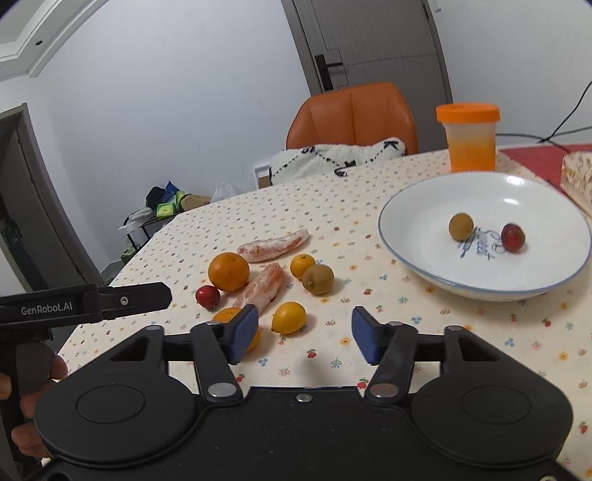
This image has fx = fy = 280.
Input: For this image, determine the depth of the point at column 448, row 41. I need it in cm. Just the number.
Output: 110.3
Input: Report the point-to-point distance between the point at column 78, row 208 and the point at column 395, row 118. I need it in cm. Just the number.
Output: 279.8
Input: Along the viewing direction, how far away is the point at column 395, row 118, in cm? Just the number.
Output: 77.4
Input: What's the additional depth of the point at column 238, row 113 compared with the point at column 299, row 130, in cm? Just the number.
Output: 65.2
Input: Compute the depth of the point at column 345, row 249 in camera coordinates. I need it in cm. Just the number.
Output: 29.2
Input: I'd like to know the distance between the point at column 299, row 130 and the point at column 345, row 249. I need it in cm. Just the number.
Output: 76.9
